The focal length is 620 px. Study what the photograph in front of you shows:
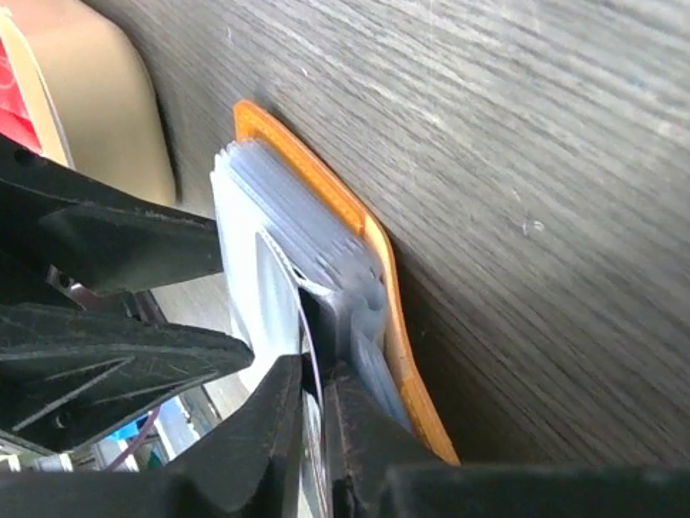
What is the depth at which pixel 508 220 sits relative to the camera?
0.333 feet

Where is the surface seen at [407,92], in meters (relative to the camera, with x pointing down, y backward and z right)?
(-0.030, -0.114, 0.011)

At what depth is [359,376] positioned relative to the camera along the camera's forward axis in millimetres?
129

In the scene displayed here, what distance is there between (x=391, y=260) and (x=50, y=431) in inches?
5.43

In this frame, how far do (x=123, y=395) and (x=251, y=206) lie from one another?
9.4 centimetres

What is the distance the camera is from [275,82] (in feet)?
0.53

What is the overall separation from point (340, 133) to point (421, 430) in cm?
6.7

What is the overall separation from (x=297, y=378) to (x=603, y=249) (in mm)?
64

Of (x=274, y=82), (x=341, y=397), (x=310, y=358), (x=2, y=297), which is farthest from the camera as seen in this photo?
(x=2, y=297)

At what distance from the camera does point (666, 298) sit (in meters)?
0.08

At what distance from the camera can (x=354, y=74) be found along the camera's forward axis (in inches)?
5.02

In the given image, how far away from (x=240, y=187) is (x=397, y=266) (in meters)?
0.05

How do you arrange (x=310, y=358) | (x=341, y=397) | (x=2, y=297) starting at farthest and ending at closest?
(x=2, y=297) > (x=310, y=358) > (x=341, y=397)

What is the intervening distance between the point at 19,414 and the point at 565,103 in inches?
7.13

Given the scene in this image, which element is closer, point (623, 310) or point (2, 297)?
point (623, 310)

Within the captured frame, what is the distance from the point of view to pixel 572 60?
0.08 meters

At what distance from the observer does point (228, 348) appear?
185mm

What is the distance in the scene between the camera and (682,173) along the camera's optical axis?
0.07 meters

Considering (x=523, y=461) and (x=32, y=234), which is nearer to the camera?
(x=523, y=461)

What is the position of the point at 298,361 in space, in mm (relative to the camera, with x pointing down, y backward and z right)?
(23, -136, -10)

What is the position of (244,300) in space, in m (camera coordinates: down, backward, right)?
(0.013, -0.187, -0.031)

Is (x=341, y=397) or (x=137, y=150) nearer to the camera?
(x=341, y=397)

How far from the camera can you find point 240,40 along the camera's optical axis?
0.17m
